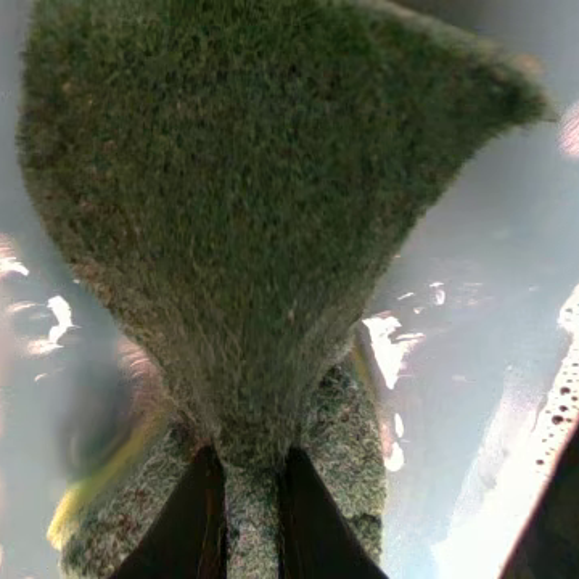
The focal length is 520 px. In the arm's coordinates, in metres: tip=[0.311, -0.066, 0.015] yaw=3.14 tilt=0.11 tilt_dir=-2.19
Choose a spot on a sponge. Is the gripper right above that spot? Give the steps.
Sponge: at (246, 209)
Where the gripper would land: (244, 474)
Gap right in the image ≈ 0.000 m
Gap up in the image ≈ 0.048 m
Image right, in the arm's axes = (cos(yaw), sin(yaw)) = (cos(3.14), sin(3.14)) = (-1.000, 0.002)
Image up, in the arm's axes = (-sin(yaw), cos(yaw)) = (-0.002, -1.000)
Move = gap right × image right + gap up × image up = 0.000 × (-1.000, 0.002) + 0.048 × (-0.002, -1.000) = (0.000, -0.048) m
Goal = tip + move = (0.311, -0.066) + (0.000, -0.048) = (0.311, -0.114) m
Length of the move = √(0.000² + (-0.048)²) = 0.048 m
Lined up (within 0.02 m)? 0.048 ≥ 0.02, so no
